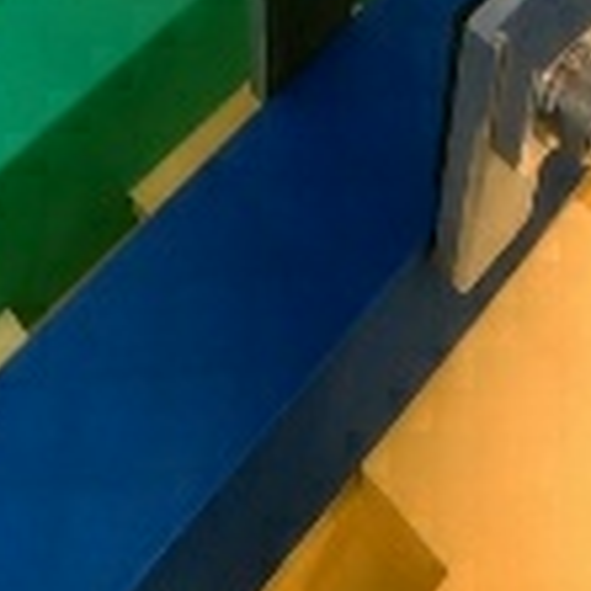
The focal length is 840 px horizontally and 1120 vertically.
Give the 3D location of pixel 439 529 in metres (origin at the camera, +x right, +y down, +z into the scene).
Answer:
(0.027, 0.033, 0.156)

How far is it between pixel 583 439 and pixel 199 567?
82mm

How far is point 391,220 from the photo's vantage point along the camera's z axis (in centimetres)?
13.6

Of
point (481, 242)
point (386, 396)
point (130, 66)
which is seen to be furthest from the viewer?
point (130, 66)

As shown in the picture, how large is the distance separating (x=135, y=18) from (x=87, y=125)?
20 millimetres

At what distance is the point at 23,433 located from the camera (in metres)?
0.122

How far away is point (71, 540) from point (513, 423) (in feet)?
0.294

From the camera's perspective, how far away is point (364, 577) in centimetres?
18.1

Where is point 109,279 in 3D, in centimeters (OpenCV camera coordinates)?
(-2.9, -0.2, 13.3)

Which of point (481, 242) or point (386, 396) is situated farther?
point (386, 396)

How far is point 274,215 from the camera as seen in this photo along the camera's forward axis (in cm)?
13.7

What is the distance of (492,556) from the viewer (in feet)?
0.504

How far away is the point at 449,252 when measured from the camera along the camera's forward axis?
0.424 ft

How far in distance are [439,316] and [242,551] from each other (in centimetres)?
4.9

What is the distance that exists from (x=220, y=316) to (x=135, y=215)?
0.075 metres

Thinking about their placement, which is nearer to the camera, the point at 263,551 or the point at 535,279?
the point at 263,551

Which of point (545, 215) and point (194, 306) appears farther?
point (545, 215)

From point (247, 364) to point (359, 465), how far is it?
3.9 cm

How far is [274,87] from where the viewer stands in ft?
0.494

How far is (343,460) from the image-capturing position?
147 millimetres

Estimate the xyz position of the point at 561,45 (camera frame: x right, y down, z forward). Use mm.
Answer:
(34, -24, 106)

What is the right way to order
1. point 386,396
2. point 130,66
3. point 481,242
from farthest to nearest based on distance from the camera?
point 130,66
point 386,396
point 481,242

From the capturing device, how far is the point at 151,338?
12.8cm
